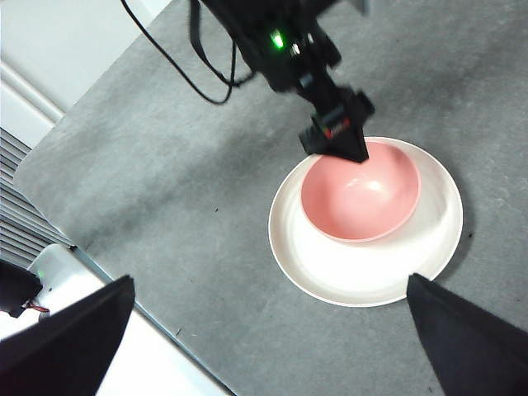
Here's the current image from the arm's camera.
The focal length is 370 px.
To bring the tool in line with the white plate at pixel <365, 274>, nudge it right.
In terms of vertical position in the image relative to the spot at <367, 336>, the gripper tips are further up.
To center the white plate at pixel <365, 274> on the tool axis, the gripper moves 10 centimeters to the right and 14 centimeters down.
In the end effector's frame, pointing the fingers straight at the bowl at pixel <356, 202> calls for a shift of 10 centimeters to the right and 9 centimeters down.
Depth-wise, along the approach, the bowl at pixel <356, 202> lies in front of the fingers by 29 centimeters.
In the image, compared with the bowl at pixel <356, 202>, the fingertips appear lower.
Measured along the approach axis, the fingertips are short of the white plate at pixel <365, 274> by 22 centimeters.
